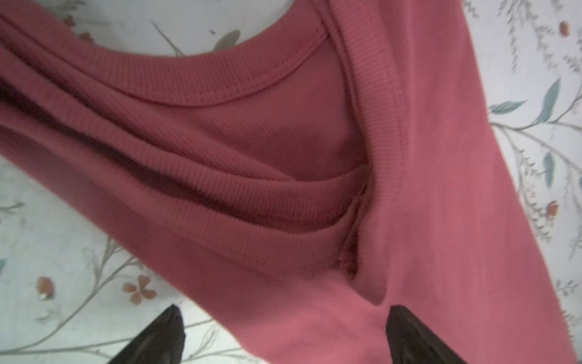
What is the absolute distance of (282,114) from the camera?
0.105 metres

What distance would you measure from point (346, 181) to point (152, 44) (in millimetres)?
95

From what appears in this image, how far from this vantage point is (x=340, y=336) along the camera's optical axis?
0.127 metres

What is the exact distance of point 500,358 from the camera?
16.3cm

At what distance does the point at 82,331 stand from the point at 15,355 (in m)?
0.023

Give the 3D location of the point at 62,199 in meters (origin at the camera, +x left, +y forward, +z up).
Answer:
(0.086, 0.090, -0.006)

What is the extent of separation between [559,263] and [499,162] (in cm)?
9.9

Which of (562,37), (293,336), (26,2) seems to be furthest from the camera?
(562,37)

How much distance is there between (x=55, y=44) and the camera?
0.268 feet

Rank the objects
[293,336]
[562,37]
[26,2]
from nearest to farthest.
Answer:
1. [26,2]
2. [293,336]
3. [562,37]

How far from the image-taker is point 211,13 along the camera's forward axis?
95 millimetres

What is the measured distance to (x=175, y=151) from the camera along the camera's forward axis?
0.096 meters

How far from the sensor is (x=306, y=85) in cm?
10.7

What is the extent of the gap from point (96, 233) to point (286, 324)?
9.0 centimetres

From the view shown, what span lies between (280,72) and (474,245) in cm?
14.7

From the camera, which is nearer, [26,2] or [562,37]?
[26,2]

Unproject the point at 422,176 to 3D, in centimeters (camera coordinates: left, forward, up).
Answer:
(-6.9, 12.8, 0.3)

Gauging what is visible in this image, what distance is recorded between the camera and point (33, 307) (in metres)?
0.092

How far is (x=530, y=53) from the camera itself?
140 mm

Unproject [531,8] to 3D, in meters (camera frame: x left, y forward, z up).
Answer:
(-0.134, 0.136, 0.090)

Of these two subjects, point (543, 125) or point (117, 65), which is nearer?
point (117, 65)

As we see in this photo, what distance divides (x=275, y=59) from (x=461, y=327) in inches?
7.04

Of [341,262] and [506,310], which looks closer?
[341,262]
